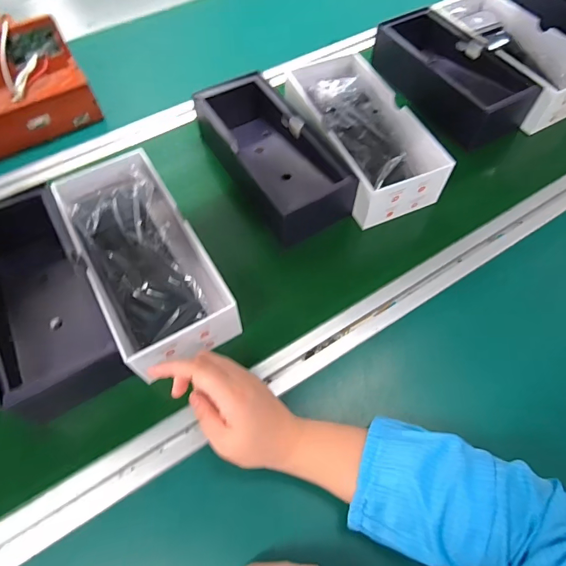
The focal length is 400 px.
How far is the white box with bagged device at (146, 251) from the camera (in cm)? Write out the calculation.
Opposite edges: (102, 162), (191, 356)
Physical span: about 24.9 cm
Apparent span = sqrt((191 - 102)^2 + (356 - 162)^2) = 213 px
Depth = focal length * physical span / apparent span = 400 * 24.9 / 213 = 46.8 cm
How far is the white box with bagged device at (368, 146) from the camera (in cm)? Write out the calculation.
Opposite edges: (328, 59), (414, 211)
Physical span: about 24.7 cm
Apparent span = sqrt((414 - 328)^2 + (211 - 59)^2) = 175 px
Depth = focal length * physical span / apparent span = 400 * 24.7 / 175 = 56.5 cm
